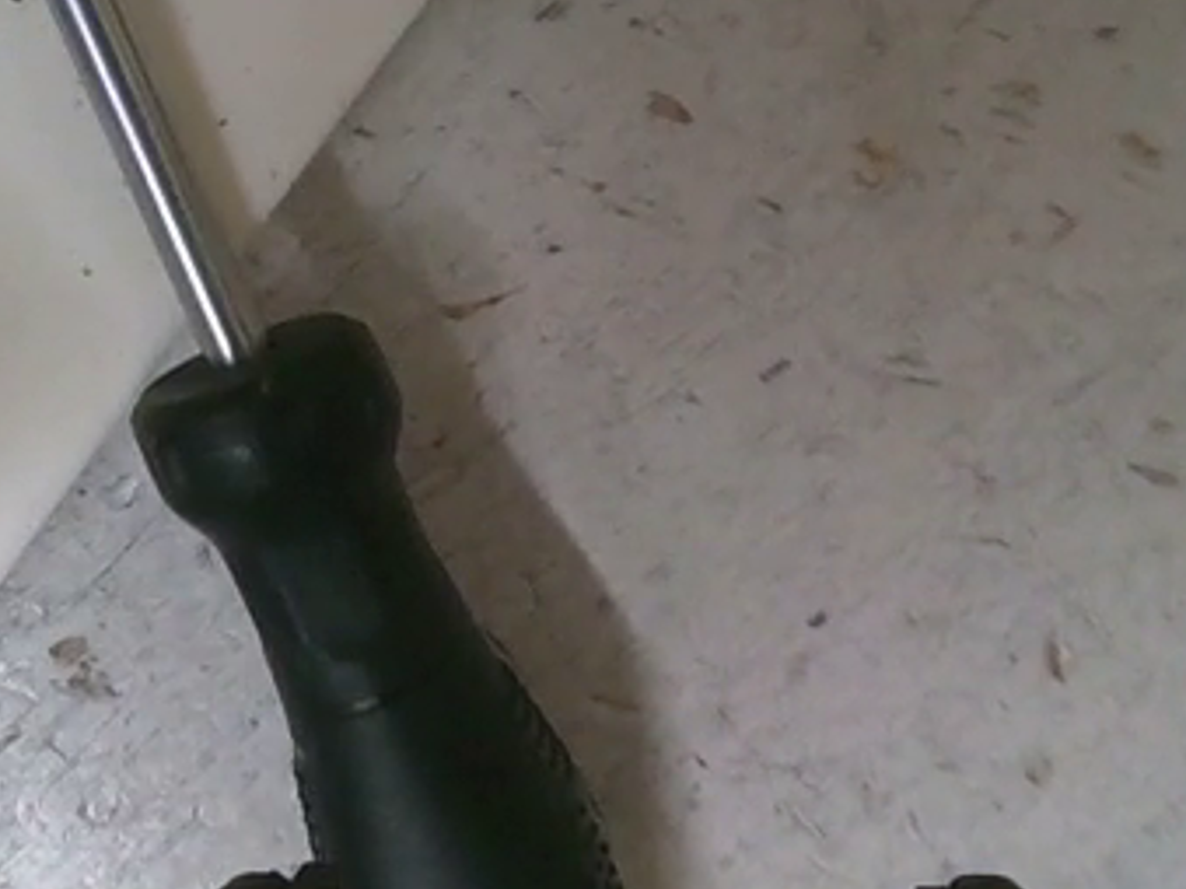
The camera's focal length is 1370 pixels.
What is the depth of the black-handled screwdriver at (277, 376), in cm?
12.0
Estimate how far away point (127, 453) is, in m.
0.138
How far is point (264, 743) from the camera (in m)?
0.150
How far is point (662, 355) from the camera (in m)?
0.149
